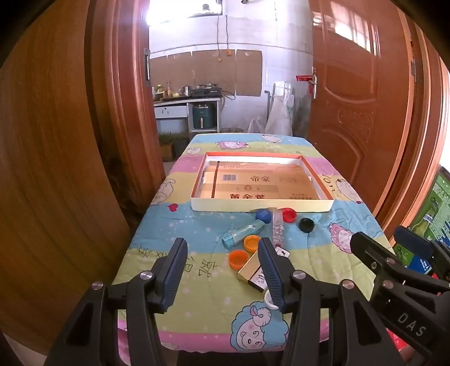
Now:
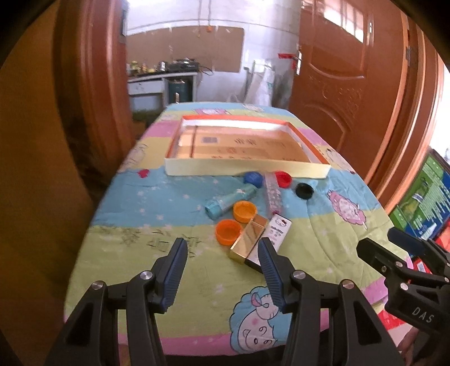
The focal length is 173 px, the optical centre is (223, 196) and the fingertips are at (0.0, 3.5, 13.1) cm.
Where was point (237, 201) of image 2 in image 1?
[247, 235]
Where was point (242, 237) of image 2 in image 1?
[248, 263]
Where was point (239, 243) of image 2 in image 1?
[245, 268]
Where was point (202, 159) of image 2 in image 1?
[222, 199]
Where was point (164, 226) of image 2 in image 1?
[189, 253]
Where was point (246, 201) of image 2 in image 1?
[255, 235]
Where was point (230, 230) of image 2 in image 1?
[239, 258]
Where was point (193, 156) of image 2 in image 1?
[214, 194]
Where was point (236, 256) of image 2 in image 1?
[242, 278]
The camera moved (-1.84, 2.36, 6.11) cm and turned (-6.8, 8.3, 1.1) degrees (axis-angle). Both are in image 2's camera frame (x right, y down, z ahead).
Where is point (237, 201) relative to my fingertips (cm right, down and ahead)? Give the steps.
Match in image 1: (247, 235)
Lens distortion: too large to triangulate
Depth by eye ≈ 23.0 cm
Right of the camera = (x - centre x) · depth / focal length = (237 - 223) · 23.0 / 173 = 1.9 cm
Down from the camera = (y - centre y) · depth / focal length = (201 - 196) · 23.0 / 173 = 0.7 cm
Offset = (right, down, depth) - fingertips = (1.9, 0.7, 23.0) - (0.0, 3.5, 13.1) = (1.9, -2.8, 9.9) cm
Between the fingers? no
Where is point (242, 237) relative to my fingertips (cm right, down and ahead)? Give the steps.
Match in image 1: (248, 263)
Lens distortion: too large to triangulate
Depth by eye ≈ 18.1 cm
Right of the camera = (x - centre x) · depth / focal length = (242 - 223) · 18.1 / 173 = 2.0 cm
Down from the camera = (y - centre y) · depth / focal length = (237 - 196) · 18.1 / 173 = 4.3 cm
Offset = (right, down, depth) - fingertips = (2.0, 4.3, 18.1) - (0.0, 3.5, 13.1) = (2.0, 0.8, 5.0) cm
Between the fingers? no
